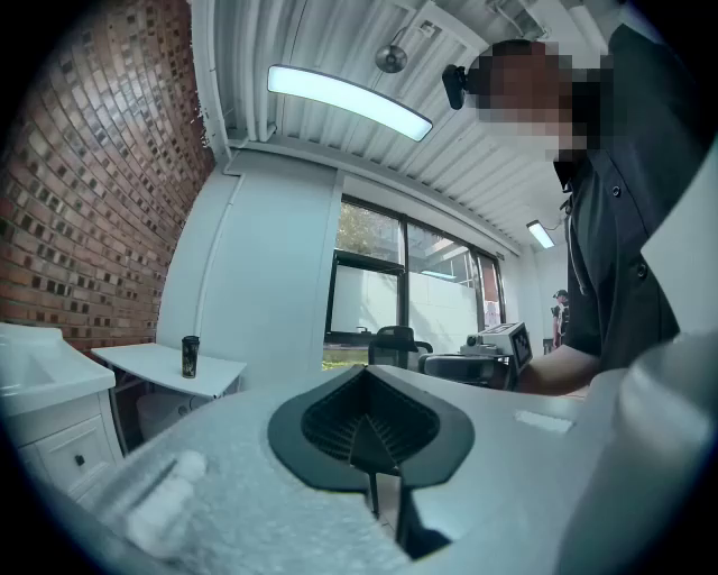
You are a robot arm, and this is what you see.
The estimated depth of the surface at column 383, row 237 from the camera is 2.06 m.
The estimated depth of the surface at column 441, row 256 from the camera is 2.41 m.
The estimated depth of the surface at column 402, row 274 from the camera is 2.00 m.
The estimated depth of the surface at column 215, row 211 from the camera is 1.12 m.
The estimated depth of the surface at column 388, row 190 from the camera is 1.83 m.
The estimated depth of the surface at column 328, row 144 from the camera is 1.51 m.
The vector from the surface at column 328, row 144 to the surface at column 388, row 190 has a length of 0.86 m.
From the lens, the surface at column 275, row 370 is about 1.08 m away.
